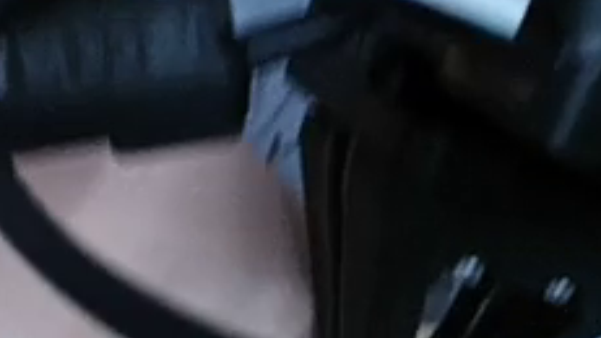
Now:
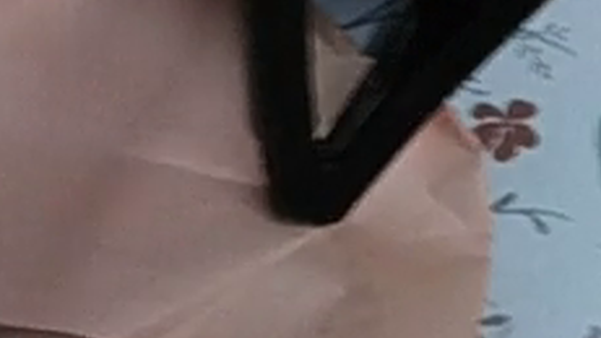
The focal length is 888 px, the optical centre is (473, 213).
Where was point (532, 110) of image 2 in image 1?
out of view
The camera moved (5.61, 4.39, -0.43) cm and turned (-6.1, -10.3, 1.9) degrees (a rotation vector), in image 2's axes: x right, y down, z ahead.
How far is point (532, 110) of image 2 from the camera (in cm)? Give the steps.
Match in image 1: out of view, so can't triangulate
Depth ≈ 22.0 cm
